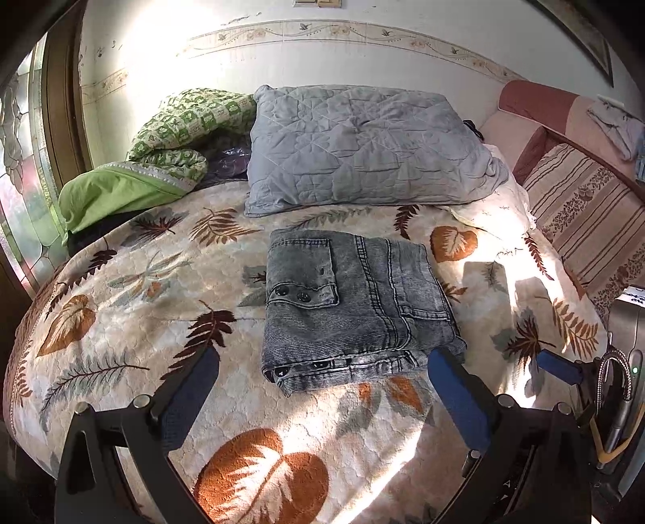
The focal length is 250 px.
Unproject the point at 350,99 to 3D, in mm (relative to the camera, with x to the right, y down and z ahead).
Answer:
(73, -454, 509)

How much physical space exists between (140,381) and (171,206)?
0.451 m

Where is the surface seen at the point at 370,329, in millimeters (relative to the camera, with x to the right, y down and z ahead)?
(45, 47, 219)

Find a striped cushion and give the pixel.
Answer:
(593, 225)

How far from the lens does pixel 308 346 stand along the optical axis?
20.0 cm

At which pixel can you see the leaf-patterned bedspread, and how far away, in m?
(120, 282), 0.337 m

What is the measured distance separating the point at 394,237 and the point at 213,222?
0.359 metres

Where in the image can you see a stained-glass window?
[24,161]

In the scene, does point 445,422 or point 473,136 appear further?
point 473,136

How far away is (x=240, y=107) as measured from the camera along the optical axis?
1.714 ft

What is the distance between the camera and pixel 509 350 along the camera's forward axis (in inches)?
9.76

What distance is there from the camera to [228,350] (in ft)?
0.853

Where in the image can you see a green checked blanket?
(177, 133)

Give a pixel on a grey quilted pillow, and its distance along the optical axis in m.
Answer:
(363, 148), 0.470 m

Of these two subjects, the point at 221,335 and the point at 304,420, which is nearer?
the point at 304,420

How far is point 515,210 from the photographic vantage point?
0.442 meters

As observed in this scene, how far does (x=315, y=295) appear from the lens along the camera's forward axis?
25.9cm

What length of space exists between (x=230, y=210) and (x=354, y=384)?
0.434 meters

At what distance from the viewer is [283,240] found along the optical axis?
12.87 inches

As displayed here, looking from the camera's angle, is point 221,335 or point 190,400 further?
point 221,335

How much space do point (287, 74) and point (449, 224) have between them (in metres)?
0.747

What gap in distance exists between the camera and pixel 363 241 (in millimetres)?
332
